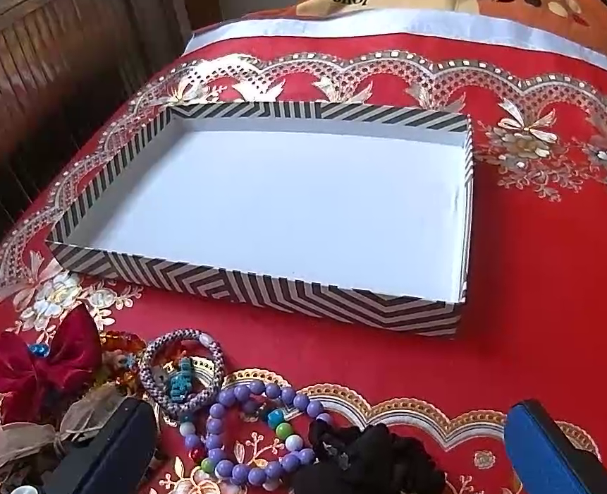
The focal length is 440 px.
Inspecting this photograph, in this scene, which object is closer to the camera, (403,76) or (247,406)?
(247,406)

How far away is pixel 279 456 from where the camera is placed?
217 mm

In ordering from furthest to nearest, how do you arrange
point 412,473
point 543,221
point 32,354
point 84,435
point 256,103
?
point 256,103 > point 543,221 > point 32,354 > point 84,435 > point 412,473

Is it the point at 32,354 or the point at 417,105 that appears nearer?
the point at 32,354

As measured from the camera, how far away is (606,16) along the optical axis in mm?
499

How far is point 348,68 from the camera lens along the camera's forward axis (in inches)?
19.53

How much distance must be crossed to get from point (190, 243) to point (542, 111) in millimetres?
400

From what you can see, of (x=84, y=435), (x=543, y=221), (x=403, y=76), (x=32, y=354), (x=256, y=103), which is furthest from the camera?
(x=403, y=76)

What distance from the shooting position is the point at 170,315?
298 mm

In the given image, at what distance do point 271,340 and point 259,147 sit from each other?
0.230 m

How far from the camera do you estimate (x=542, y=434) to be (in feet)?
0.277

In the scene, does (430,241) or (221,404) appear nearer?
(221,404)

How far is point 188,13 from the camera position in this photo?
818 mm

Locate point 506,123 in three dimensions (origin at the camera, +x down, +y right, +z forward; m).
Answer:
(-0.138, 0.218, 0.424)

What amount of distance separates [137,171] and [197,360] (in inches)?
9.67

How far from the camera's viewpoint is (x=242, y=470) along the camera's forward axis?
19.9cm

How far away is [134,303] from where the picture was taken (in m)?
0.311

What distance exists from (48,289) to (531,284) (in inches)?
15.38

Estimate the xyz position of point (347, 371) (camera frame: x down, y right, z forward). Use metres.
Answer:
(0.073, 0.026, 0.249)

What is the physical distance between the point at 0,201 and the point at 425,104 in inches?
22.89

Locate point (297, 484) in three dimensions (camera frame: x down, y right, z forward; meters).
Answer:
(0.112, -0.004, 0.185)

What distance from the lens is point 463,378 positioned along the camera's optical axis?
234 mm

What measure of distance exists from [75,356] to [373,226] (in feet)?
0.771
